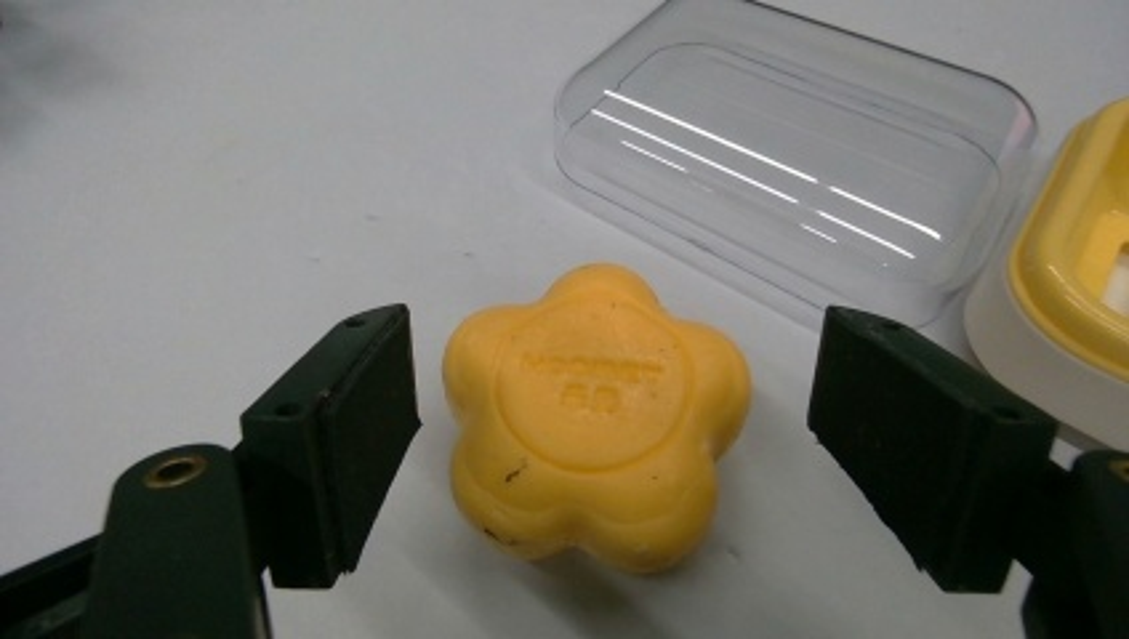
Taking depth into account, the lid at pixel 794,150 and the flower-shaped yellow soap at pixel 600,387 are 5.1 inches apart.
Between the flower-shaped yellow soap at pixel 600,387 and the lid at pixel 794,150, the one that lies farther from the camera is the lid.
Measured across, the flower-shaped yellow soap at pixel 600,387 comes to 2.3 inches.
